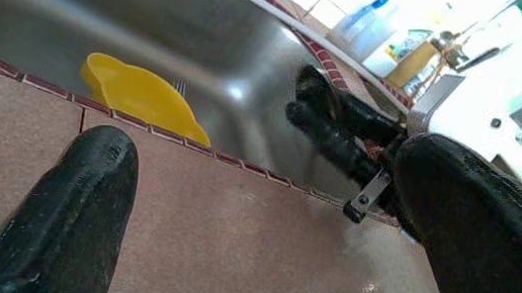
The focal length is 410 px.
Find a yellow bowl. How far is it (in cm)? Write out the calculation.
Pixel: (142, 93)
Opposite edges: (81, 71), (194, 116)
Span in pixels = √((194 - 81)² + (116 - 71)²) = 122 px
True span ≈ 12.1 cm
Depth = focal length · true span / span in pixels = 410 · 12.1 / 122 = 40.7 cm
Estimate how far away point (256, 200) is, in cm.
21.5
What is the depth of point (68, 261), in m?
0.061
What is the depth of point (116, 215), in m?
0.082
